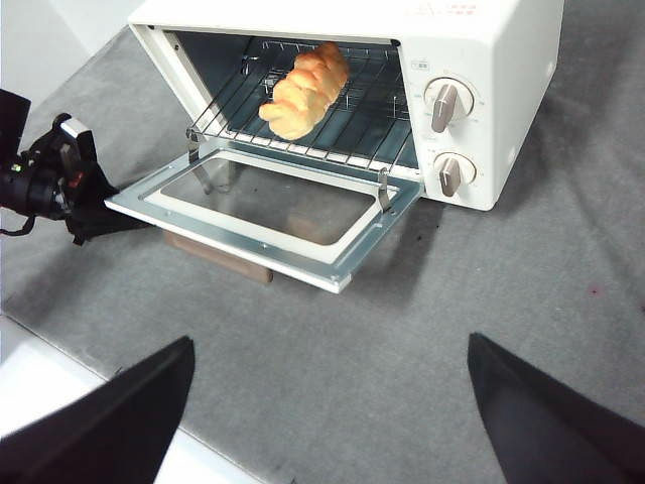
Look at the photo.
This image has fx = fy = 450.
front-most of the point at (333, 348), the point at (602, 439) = point at (602, 439)
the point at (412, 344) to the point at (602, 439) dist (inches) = 13
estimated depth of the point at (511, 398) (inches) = 4
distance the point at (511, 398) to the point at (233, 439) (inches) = 14
